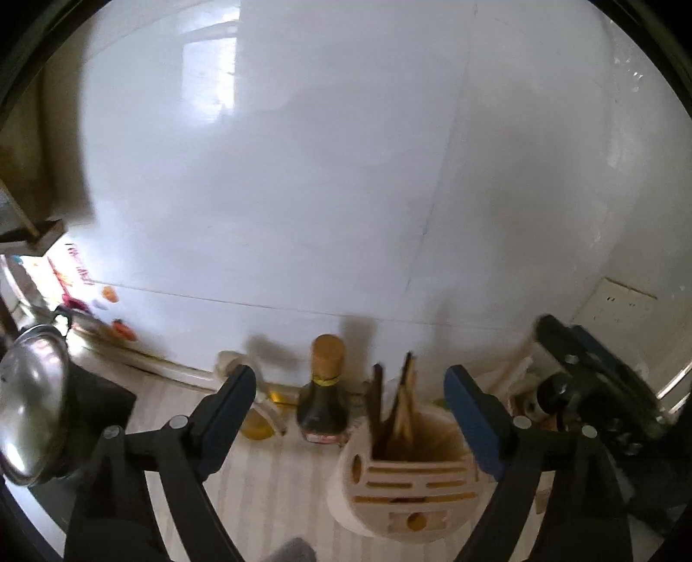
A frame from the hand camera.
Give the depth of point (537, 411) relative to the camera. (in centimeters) Around 29.6 centimeters.
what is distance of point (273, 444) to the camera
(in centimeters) Around 36.3 centimeters.
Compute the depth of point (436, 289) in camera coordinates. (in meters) Around 0.252 meters.
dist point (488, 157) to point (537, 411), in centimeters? Around 36.0 centimeters.
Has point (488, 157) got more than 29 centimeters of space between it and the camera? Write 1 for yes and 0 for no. 0
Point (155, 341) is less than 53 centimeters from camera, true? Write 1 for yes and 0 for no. 1
